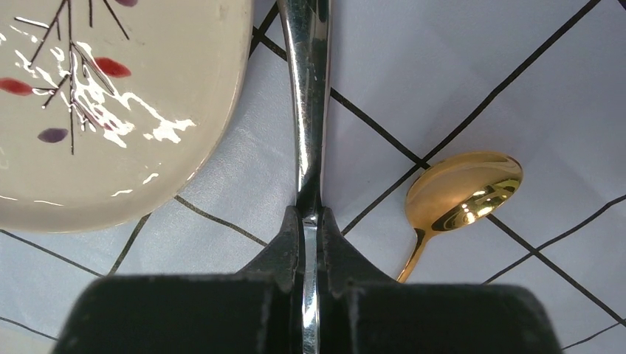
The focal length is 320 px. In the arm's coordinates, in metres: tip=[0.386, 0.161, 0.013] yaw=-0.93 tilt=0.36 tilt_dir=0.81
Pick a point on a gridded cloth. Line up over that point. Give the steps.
Gridded cloth: pixel (466, 77)
Spot straight below the gripper: (312, 209)
Gap right in the picture: about 0.057 m
Gap up in the picture: about 0.063 m
Picture right, in the arm's axes = (cos(yaw), sin(yaw)) = (cos(-0.93), sin(-0.93)) = (0.598, -0.802)
Picture up, in the arm's axes = (-sin(yaw), cos(yaw)) = (0.802, 0.598)
Move = gap right * picture right + gap up * picture up = 0.057 * (0.598, -0.802) + 0.063 * (0.802, 0.598) = (0.085, -0.008) m
Goal = tip + move = (0.386, 0.161) + (0.085, -0.008) = (0.471, 0.153) m
Length of the move = sqrt(0.085^2 + (-0.008)^2) = 0.085 m
Lined up already (within 0.02 m)? 0.085 >= 0.02, so no
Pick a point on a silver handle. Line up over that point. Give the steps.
Silver handle: pixel (305, 14)
Spot straight below the gripper: (312, 209)
Gap right in the picture: about -0.002 m
Gap up in the picture: about 0.084 m
Picture right, in the arm's axes = (cos(yaw), sin(yaw)) = (cos(-0.93), sin(-0.93)) = (0.598, -0.802)
Picture up, in the arm's axes = (-sin(yaw), cos(yaw)) = (0.802, 0.598)
Move = gap right * picture right + gap up * picture up = -0.002 * (0.598, -0.802) + 0.084 * (0.802, 0.598) = (0.066, 0.052) m
Goal = tip + move = (0.386, 0.161) + (0.066, 0.052) = (0.452, 0.213) m
Length of the move = sqrt(0.066^2 + 0.052^2) = 0.084 m
Lined up already (within 0.02 m)? 0.084 >= 0.02, so no
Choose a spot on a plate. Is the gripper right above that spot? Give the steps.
Plate: pixel (122, 69)
Spot straight below the gripper: (312, 209)
Gap right in the picture: about -0.070 m
Gap up in the picture: about 0.066 m
Picture right, in the arm's axes = (cos(yaw), sin(yaw)) = (cos(-0.93), sin(-0.93)) = (0.598, -0.802)
Picture up, in the arm's axes = (-sin(yaw), cos(yaw)) = (0.802, 0.598)
Move = gap right * picture right + gap up * picture up = -0.070 * (0.598, -0.802) + 0.066 * (0.802, 0.598) = (0.011, 0.096) m
Goal = tip + move = (0.386, 0.161) + (0.011, 0.096) = (0.397, 0.257) m
Length of the move = sqrt(0.011^2 + 0.096^2) = 0.097 m
Lined up (within 0.02 m)? 0.097 >= 0.02, so no
